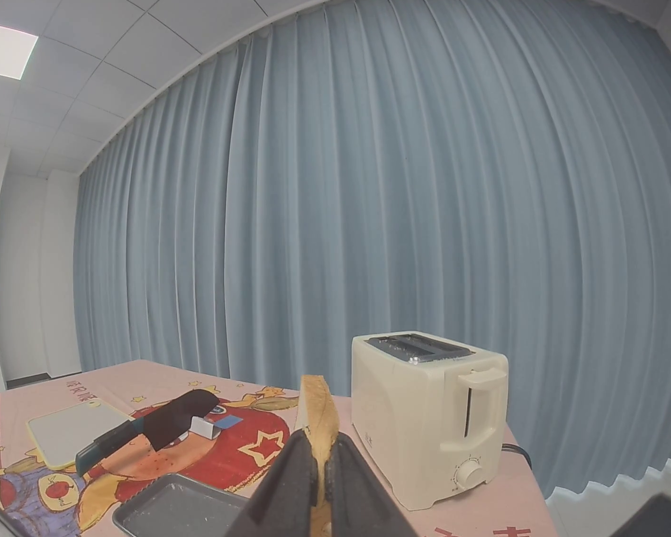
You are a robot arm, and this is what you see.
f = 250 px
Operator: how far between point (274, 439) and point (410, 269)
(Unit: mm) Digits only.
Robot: 791
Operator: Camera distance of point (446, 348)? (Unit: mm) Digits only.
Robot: 285
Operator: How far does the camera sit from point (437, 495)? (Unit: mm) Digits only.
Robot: 177
